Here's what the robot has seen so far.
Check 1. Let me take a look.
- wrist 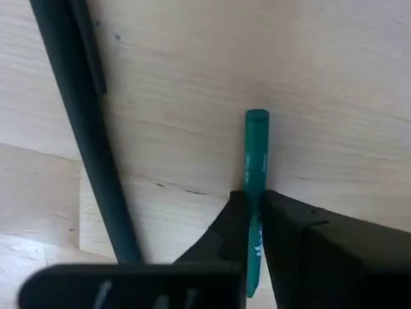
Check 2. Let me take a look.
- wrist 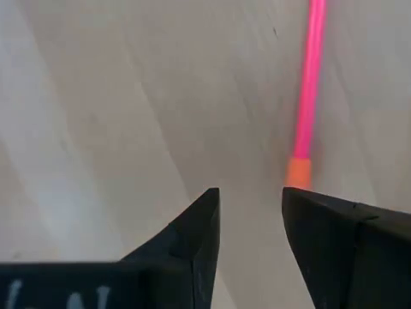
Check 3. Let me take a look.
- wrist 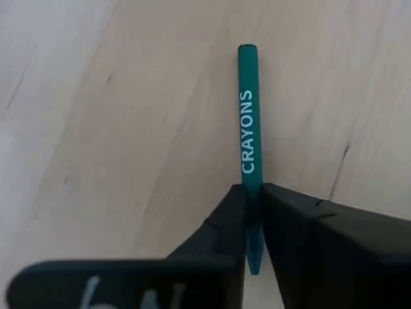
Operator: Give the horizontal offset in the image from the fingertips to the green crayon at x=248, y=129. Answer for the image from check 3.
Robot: left 5 mm
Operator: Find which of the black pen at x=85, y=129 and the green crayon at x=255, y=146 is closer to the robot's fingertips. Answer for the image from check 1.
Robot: the green crayon
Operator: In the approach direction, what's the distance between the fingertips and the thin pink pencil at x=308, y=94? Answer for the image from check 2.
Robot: roughly 42 mm
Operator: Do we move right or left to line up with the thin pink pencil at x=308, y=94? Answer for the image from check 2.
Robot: right
